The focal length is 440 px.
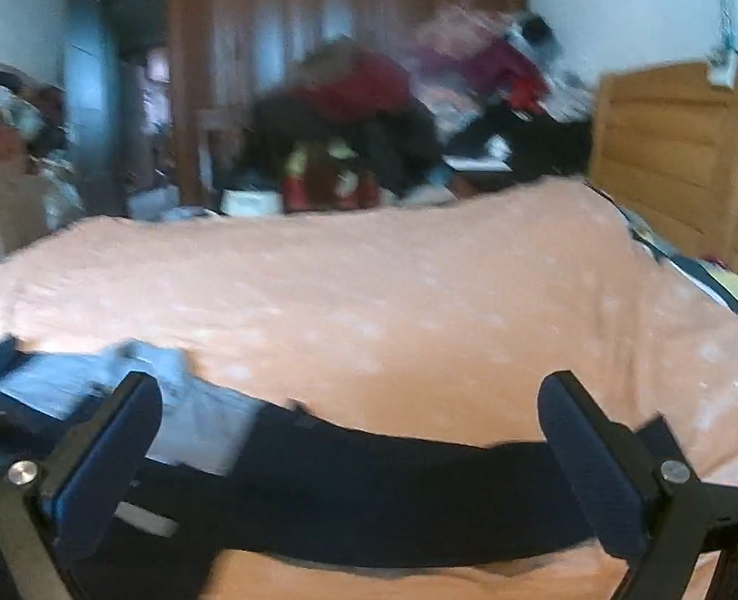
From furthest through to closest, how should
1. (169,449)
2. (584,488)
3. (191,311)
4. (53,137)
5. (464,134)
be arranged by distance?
1. (53,137)
2. (464,134)
3. (191,311)
4. (169,449)
5. (584,488)

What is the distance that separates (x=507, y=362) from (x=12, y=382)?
73.2 cm

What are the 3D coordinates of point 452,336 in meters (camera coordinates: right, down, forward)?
(0.123, 0.054, 0.641)

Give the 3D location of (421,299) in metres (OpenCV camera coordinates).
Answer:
(0.088, 0.000, 0.738)

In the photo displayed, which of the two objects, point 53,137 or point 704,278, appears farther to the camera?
point 53,137

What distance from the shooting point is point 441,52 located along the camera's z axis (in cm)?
151.5

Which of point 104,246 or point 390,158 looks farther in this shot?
point 390,158

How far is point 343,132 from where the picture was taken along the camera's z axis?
5.030 ft

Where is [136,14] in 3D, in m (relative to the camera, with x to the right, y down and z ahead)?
(-1.539, -1.879, 2.166)

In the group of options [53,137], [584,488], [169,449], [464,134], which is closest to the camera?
[584,488]

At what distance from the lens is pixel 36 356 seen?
56.5cm

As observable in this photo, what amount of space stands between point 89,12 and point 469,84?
8.453ft

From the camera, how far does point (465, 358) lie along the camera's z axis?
0.597 metres

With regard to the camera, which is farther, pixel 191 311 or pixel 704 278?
pixel 191 311

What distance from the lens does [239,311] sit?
0.725 m

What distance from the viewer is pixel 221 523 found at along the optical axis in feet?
1.180

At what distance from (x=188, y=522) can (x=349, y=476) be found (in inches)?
6.74

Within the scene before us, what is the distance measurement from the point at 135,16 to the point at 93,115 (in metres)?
0.750

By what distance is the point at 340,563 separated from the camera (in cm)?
34.4

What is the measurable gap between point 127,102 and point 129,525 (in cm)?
293.3

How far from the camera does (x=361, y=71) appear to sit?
146.5 centimetres

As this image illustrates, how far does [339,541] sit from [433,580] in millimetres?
94

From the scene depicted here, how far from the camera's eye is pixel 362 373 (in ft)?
1.943
